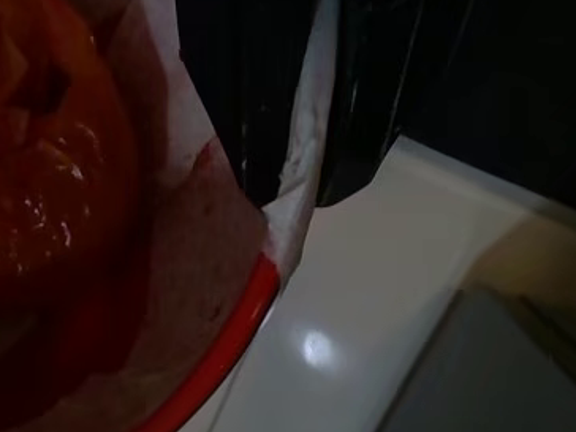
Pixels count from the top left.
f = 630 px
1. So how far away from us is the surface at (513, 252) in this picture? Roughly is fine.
79 cm
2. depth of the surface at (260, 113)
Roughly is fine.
7 cm
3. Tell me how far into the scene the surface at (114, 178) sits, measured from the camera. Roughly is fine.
21 cm
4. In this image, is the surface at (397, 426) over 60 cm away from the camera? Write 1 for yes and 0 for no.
1
